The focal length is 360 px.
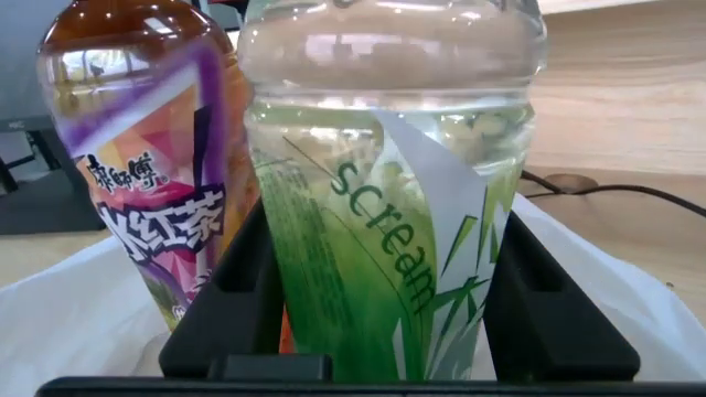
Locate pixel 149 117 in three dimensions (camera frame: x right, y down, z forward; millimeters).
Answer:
(-63, -25, 111)

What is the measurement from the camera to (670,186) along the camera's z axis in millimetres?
333

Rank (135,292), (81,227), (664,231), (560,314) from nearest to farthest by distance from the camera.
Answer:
(560,314) < (135,292) < (664,231) < (81,227)

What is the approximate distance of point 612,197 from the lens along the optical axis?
1.084 ft

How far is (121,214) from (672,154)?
0.453 meters

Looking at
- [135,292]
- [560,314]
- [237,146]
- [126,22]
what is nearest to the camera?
[560,314]

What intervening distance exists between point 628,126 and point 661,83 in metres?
0.044

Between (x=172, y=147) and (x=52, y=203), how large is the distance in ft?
1.542

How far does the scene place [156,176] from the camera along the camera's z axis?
0.119 m

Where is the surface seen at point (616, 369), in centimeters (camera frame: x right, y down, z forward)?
(4.7, 3.1, 6.4)

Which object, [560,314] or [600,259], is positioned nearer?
[560,314]

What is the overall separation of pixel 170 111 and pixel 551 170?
39.0 cm

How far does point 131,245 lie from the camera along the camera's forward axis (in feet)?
0.444

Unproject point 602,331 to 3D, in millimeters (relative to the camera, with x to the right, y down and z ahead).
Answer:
(49, 26, 70)

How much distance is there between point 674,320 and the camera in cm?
11.8

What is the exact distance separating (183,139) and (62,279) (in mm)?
117

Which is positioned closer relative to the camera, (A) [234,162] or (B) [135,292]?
(A) [234,162]

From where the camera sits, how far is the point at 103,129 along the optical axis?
110 millimetres

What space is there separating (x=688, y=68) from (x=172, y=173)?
0.421 meters

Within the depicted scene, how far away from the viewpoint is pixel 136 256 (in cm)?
14.0

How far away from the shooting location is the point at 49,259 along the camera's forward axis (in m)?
0.356

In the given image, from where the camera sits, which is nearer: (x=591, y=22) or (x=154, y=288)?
(x=154, y=288)

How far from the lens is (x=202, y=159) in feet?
0.407
